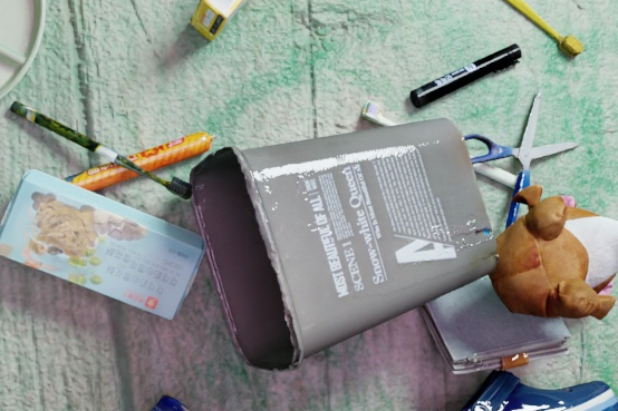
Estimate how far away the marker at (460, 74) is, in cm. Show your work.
Edges: (410, 101), (520, 50)
Physical span parallel to the image plane ≈ 12.6 cm
Span in pixels = √((520 − 410)² + (101 − 50)²) = 121 px
Focal length ≈ 1020 px
Distance = focal length × physical span ÷ span in pixels = 1020 × 12.6 ÷ 121 = 106.2 cm
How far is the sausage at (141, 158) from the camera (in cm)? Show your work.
Edges: (73, 184), (213, 137)
Physical span parallel to the image plane ≈ 13.9 cm
Span in pixels = √((213 − 73)² + (184 − 137)²) = 148 px
Distance = focal length × physical span ÷ span in pixels = 1020 × 13.9 ÷ 148 = 95.8 cm
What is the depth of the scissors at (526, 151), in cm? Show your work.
Edges: (465, 139), (540, 96)
Physical span parallel to the image plane ≈ 9.0 cm
Span in pixels = √((540 − 465)² + (139 − 96)²) = 86 px
Distance = focal length × physical span ÷ span in pixels = 1020 × 9.0 ÷ 86 = 106.7 cm
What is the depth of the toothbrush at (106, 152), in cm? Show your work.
Edges: (11, 106), (191, 193)
Physical span parallel to the image plane ≈ 18.5 cm
Span in pixels = √((191 − 11)² + (193 − 106)²) = 200 px
Distance = focal length × physical span ÷ span in pixels = 1020 × 18.5 ÷ 200 = 94.3 cm
